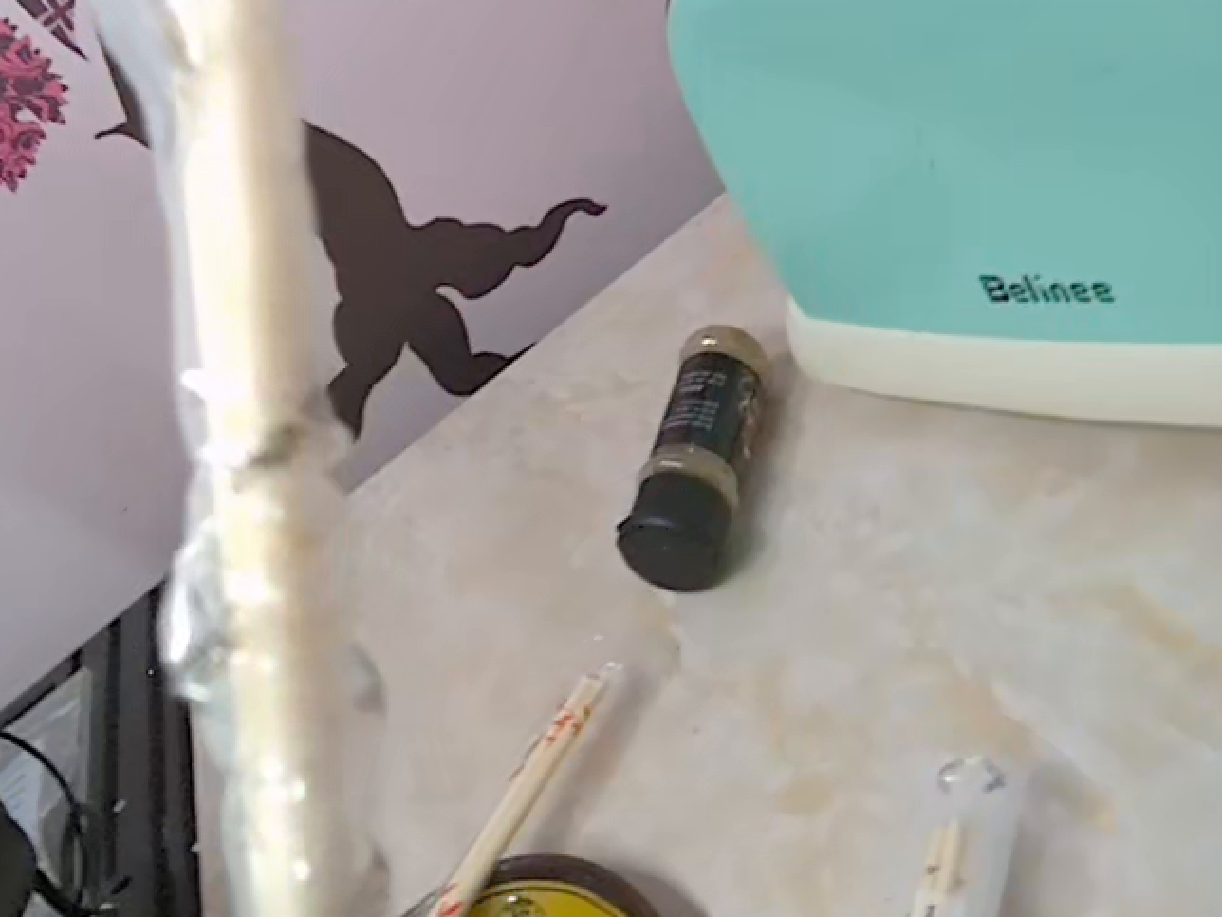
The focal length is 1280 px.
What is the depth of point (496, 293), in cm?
75.7
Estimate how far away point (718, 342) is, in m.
0.544
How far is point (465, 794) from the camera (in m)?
0.498
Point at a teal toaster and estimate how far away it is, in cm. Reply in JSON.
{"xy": [1217, 14], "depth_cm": 31.6}
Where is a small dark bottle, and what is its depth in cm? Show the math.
Location: (672, 536)
Endpoints: (663, 588), (722, 326)
Apparent span = √((722 − 663)² + (588 − 326)²) = 269 px
Real span ≈ 11.2 cm
Depth = focal length × real span / apparent span = 1280 × 11.2 / 269 = 53.3 cm
